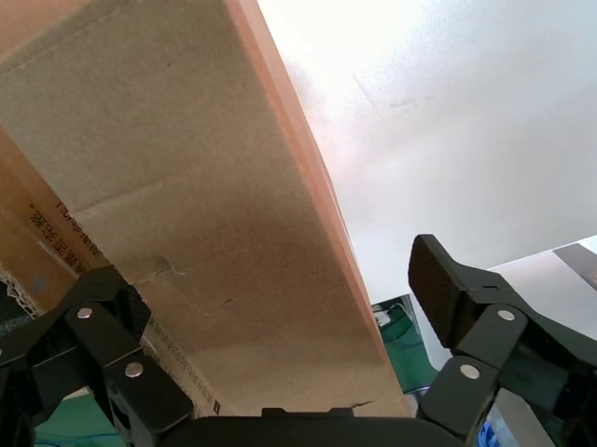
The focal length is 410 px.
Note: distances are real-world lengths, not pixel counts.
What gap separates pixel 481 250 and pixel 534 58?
19.4 centimetres

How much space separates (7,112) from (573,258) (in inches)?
42.40

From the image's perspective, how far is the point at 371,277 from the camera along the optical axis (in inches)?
18.06

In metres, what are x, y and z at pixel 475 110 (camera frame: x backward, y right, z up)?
(-0.352, 0.146, 0.094)

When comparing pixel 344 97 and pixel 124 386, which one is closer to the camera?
pixel 124 386

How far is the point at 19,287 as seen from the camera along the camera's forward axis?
0.464ft

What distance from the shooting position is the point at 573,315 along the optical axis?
859 mm

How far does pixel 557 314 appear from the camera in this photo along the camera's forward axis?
87.0 cm

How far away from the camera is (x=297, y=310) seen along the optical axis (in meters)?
0.117

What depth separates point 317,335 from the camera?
123mm

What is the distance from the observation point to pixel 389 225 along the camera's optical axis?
1.368 ft

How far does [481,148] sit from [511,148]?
2.7 centimetres

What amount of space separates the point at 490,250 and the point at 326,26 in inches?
11.49

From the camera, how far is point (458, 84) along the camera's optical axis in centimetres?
33.7

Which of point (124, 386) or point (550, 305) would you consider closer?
point (124, 386)

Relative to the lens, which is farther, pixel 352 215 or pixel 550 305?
pixel 550 305

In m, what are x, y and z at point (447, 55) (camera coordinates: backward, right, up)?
(-0.322, 0.113, 0.129)
